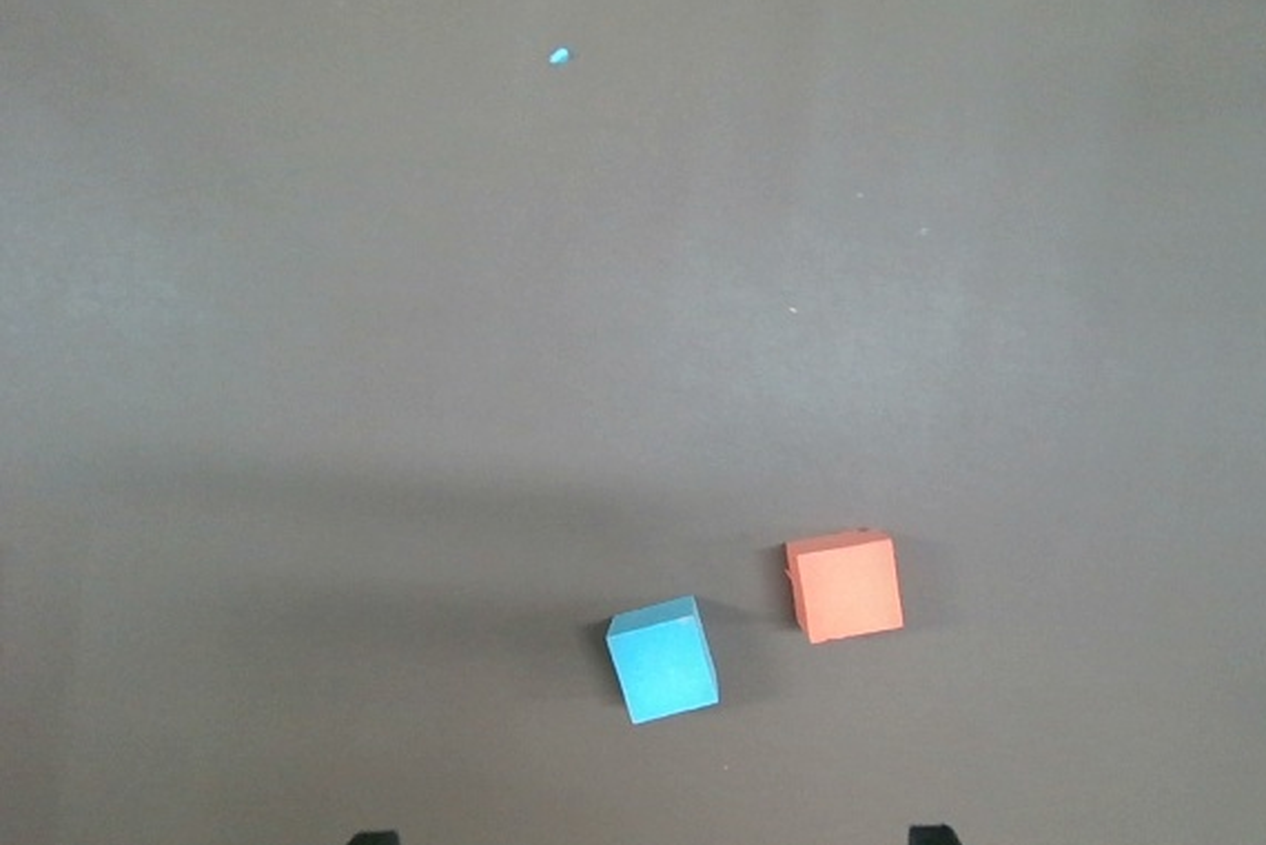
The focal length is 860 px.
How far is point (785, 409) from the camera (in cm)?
58.9
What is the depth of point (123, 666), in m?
0.599
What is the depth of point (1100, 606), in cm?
61.5
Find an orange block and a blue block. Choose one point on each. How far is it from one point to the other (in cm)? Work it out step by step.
Orange block: pixel (845, 573), depth ≈ 54.6 cm
Blue block: pixel (657, 644), depth ≈ 55.2 cm
Difference across the image ≈ 12.8 cm
Depth difference = 55.2 - 54.6 = 0.6 cm
Total distance = sqrt(difference across the image^2 + depth difference^2) = sqrt(12.8^2 + 0.6^2) = 12.8 cm
